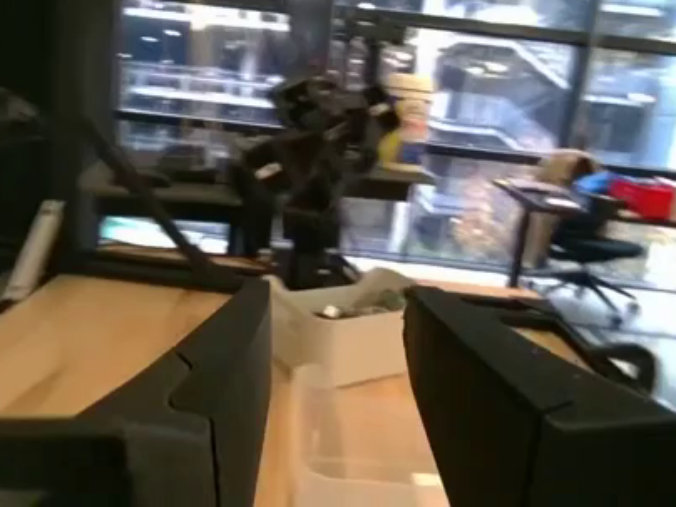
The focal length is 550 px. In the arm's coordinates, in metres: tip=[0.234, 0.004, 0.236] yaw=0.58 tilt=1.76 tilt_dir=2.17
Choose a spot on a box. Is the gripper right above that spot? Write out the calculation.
Box: at (362, 464)
Going straight down, the gripper lands: below the picture
Error right in the picture ≈ 0.074 m
Error up in the picture ≈ 0.307 m
Picture right, in the arm's axes = (cos(yaw), sin(yaw)) = (cos(0.58), sin(0.58)) = (0.836, 0.548)
Picture up, in the arm's axes = (-sin(yaw), cos(yaw)) = (-0.548, 0.836)
Move = error right × picture right + error up × picture up = 0.074 × (0.836, 0.548) + 0.307 × (-0.548, 0.836) = (-0.106, 0.297) m
Target = tip + move = (0.234, 0.004) + (-0.106, 0.297) = (0.128, 0.301) m
Length of the move = √((-0.106)² + 0.297²) = 0.315 m
Lined up (within 0.02 m)? 0.315 ≥ 0.02, so no
